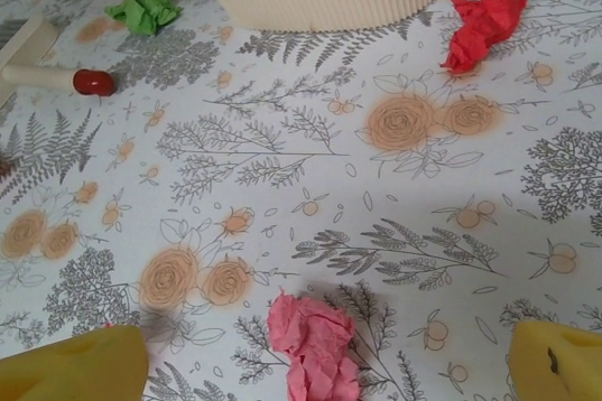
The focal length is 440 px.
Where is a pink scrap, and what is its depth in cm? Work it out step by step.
Position in the image: (313, 332)
Edges: (288, 372), (356, 366)
Size in the image = sqrt((356 - 288)^2 + (372 - 366)^2) = 68 px
True size: about 3.1 cm
Depth = focal length * true size / size in the image = 440 * 3.1 / 68 = 20.1 cm
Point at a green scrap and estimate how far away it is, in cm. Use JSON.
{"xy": [146, 10], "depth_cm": 40.6}
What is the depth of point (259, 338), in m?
0.230
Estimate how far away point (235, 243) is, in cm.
26.5
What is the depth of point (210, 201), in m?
0.289
